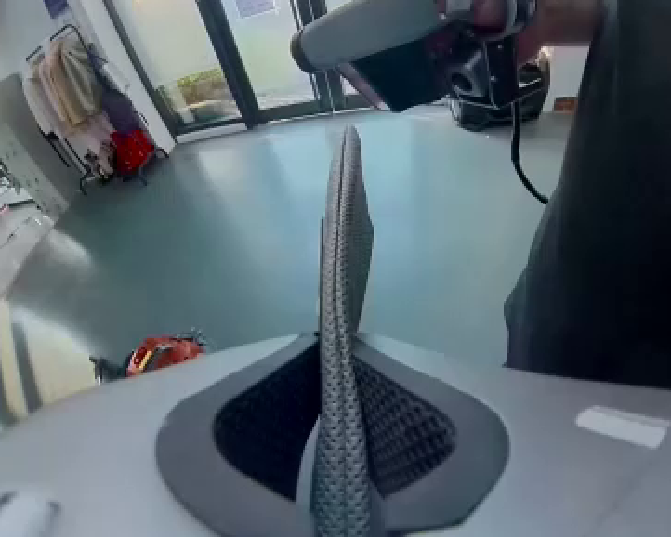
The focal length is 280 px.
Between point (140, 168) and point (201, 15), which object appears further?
point (140, 168)

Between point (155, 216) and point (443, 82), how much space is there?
2195mm

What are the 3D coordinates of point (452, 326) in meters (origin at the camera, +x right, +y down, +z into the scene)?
(0.459, 0.240, 1.096)

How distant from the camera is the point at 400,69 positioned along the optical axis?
0.529 ft

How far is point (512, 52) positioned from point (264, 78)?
2.457m

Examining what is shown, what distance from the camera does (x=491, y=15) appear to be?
11.7 centimetres

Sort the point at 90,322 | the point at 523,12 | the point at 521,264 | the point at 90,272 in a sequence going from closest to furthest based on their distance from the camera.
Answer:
1. the point at 523,12
2. the point at 521,264
3. the point at 90,322
4. the point at 90,272

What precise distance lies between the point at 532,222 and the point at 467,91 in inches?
55.60

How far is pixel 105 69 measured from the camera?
141.3 centimetres

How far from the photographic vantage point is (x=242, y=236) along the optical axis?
1566 mm

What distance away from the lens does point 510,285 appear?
1.125 metres

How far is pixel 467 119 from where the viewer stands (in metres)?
1.702

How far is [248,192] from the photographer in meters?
1.790

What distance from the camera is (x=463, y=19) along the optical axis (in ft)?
0.405

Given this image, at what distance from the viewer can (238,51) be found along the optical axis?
175.6cm

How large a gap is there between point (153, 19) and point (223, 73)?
82.3 cm

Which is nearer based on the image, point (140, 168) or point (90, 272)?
point (90, 272)

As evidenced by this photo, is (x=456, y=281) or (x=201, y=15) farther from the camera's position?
(x=201, y=15)

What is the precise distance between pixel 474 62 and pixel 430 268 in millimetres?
1162

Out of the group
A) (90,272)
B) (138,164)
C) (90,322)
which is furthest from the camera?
(138,164)

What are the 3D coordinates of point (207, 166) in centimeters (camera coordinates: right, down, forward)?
(-108.2, -82.0, 209.3)

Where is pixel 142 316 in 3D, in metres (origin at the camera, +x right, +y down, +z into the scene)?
(-1.022, 0.304, 1.354)

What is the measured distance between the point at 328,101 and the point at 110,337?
2327 millimetres
